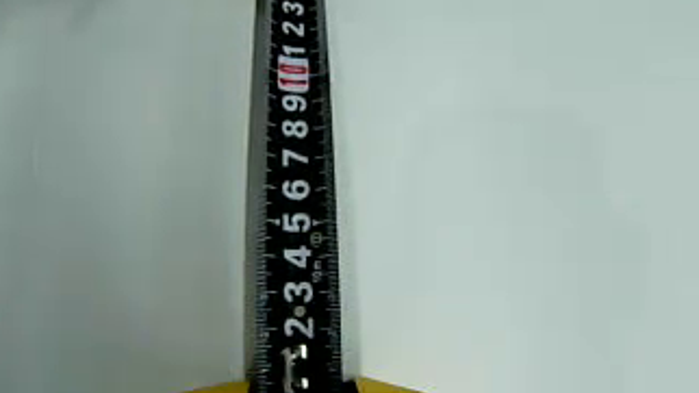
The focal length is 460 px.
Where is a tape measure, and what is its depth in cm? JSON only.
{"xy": [294, 213], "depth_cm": 12.3}
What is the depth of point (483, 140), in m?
0.16
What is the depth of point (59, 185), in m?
0.15
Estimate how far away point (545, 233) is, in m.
0.14
